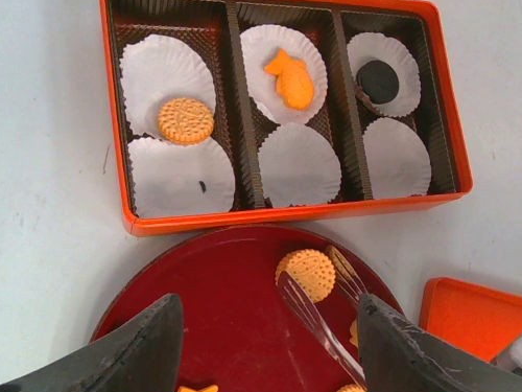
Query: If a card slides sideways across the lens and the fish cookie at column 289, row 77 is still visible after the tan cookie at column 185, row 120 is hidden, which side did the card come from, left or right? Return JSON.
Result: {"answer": "left"}
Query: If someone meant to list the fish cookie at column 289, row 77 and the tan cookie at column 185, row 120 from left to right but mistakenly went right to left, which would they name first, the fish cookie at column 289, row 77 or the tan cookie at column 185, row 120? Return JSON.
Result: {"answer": "the fish cookie"}
